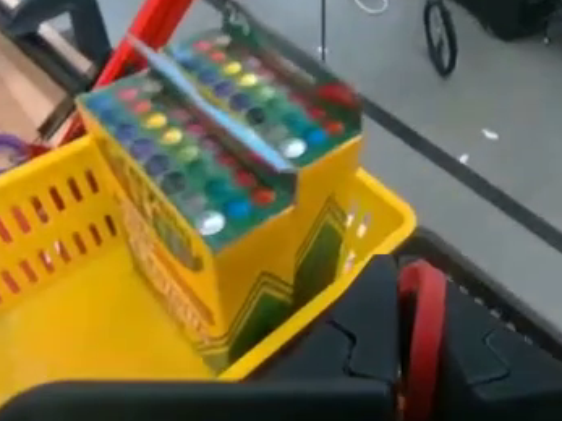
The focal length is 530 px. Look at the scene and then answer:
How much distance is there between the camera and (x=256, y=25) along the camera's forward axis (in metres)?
0.18

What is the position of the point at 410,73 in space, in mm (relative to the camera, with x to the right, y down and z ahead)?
(487, -514, 1905)

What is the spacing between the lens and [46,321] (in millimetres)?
225

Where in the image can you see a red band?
(418, 329)

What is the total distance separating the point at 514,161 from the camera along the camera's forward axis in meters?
1.63

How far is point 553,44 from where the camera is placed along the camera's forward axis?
206.6 centimetres

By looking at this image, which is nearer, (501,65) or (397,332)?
(397,332)

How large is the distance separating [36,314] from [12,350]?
0.051 feet

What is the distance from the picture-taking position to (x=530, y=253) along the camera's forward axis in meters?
1.41

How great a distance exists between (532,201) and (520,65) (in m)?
0.73

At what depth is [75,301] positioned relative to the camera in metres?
0.23

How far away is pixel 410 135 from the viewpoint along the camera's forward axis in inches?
66.75

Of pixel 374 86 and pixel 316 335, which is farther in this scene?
pixel 374 86

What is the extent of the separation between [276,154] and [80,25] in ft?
1.68

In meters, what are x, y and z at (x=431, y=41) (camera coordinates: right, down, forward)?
(0.579, -0.651, 1.933)

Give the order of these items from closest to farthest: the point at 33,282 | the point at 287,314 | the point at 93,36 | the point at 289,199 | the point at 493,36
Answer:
1. the point at 289,199
2. the point at 287,314
3. the point at 33,282
4. the point at 93,36
5. the point at 493,36

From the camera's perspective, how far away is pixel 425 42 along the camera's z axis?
6.674 ft

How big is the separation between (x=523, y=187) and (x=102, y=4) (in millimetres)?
1725
